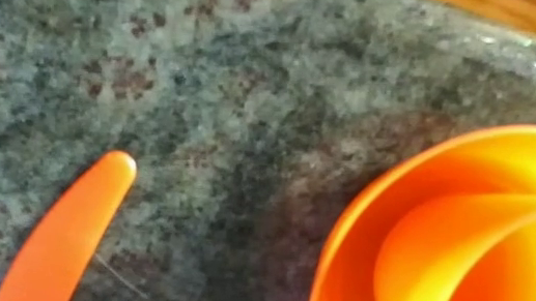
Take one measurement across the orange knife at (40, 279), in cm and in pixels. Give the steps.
True span ≈ 2.2 cm
Edges: (11, 266), (72, 294)
Span in the image = √((72 − 11)² + (294 − 266)²) = 67 px
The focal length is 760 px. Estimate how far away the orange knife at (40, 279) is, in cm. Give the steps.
Distance = focal length × true span / span in the image = 760 × 2.2 / 67 = 25.0 cm
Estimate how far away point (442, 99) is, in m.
0.254
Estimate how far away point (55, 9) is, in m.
0.236
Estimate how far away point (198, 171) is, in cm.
25.2
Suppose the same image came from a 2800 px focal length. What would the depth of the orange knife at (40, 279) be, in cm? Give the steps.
Distance = focal length × true span / span in the image = 2800 × 2.2 / 67 = 91.9 cm
